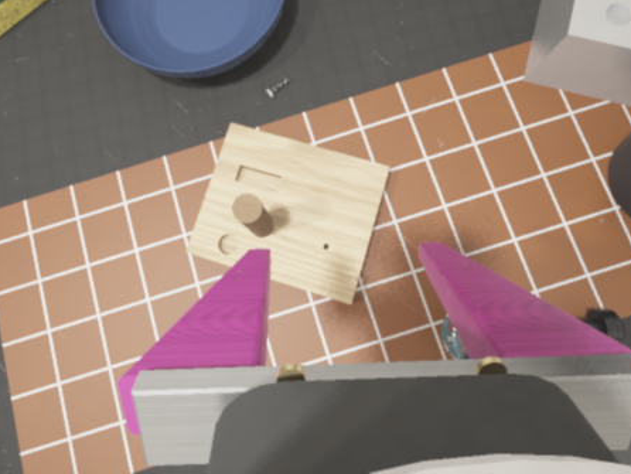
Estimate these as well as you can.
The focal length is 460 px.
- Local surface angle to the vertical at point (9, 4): 1 deg
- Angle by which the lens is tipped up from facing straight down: 7 deg
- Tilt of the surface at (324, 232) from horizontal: 0 deg
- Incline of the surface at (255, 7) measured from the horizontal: 23 deg
